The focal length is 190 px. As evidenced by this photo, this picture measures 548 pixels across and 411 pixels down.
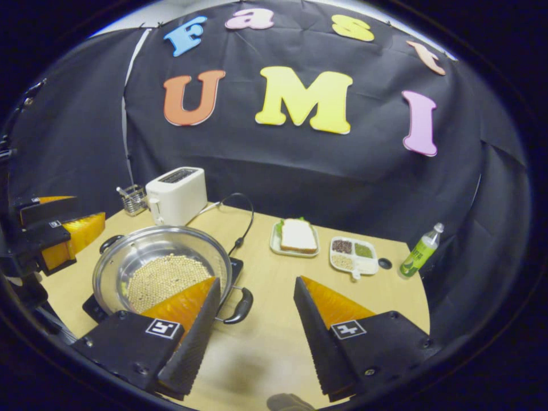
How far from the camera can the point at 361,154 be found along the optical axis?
0.63 metres

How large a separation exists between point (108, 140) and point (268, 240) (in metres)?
0.87

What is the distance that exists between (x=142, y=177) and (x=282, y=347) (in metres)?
1.04

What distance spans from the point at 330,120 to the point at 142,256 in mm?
747

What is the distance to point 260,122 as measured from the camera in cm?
64.2

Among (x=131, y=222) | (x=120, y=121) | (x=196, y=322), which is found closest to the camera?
(x=196, y=322)

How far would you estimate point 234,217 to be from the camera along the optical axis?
0.66 m

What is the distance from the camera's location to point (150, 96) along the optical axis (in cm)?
59.5

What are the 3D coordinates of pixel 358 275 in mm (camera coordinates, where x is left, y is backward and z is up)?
(-231, -427, -211)

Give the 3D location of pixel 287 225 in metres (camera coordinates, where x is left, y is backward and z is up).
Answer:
(-0.043, -0.581, -0.073)

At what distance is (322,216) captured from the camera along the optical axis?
76.8 centimetres

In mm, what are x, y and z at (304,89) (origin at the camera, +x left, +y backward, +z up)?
(-129, -569, 500)

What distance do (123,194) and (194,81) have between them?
606mm

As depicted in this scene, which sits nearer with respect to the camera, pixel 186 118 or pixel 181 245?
pixel 181 245

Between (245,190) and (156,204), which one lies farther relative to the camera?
(245,190)

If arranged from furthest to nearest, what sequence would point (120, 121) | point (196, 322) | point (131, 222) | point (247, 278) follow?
point (120, 121), point (131, 222), point (247, 278), point (196, 322)

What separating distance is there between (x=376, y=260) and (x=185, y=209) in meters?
0.64

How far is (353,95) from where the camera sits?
542mm

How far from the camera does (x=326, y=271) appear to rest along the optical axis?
46.5 centimetres

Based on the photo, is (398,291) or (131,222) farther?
(131,222)

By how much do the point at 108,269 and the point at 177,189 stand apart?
1.087ft

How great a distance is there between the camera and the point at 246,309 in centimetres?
22.6

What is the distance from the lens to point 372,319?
0.224 ft
